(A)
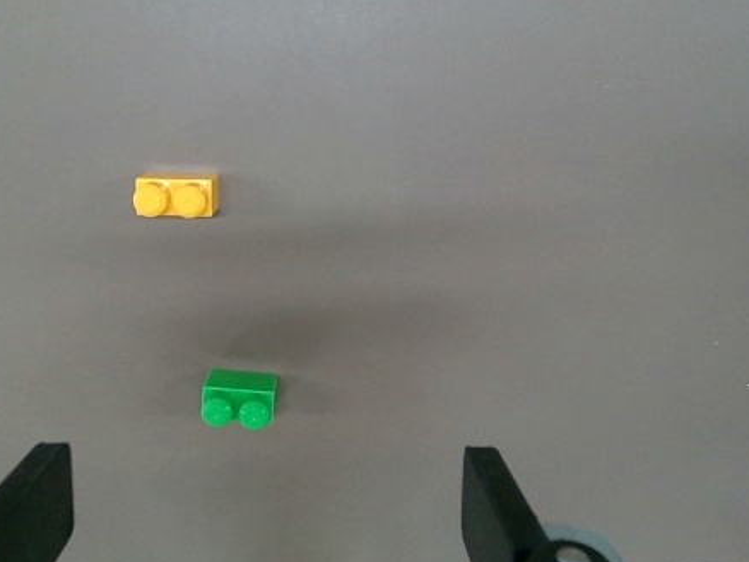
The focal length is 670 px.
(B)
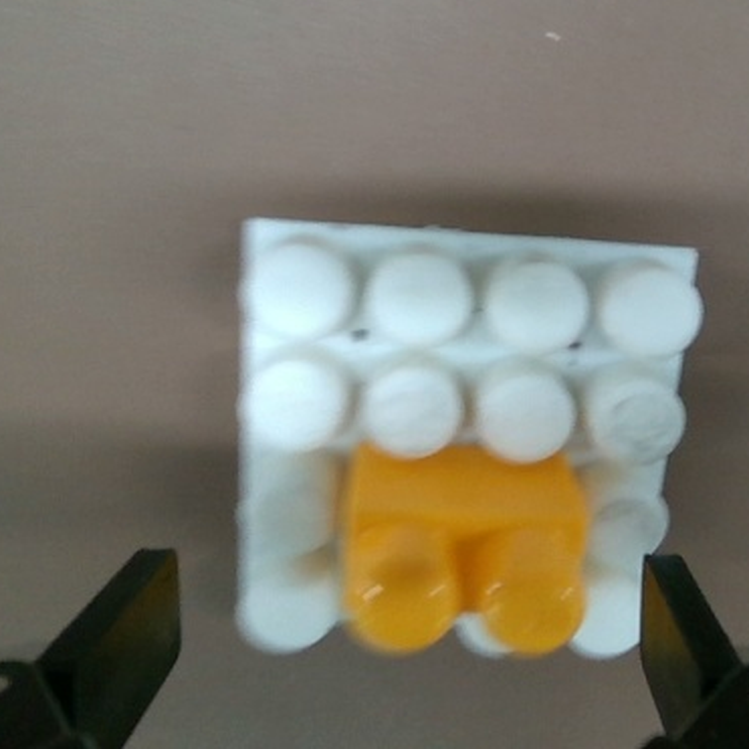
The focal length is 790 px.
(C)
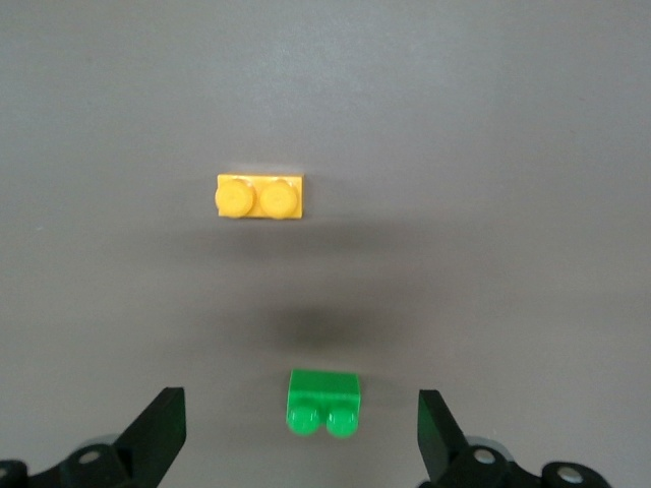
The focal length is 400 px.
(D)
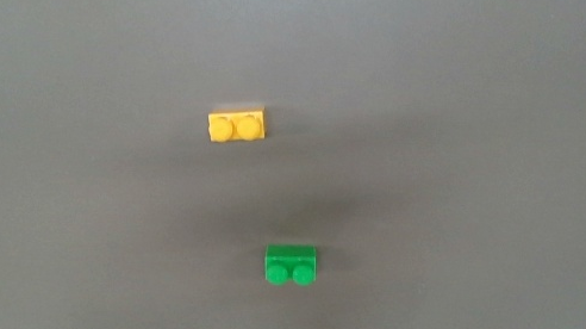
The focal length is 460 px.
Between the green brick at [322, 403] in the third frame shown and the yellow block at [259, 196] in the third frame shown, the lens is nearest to the yellow block.
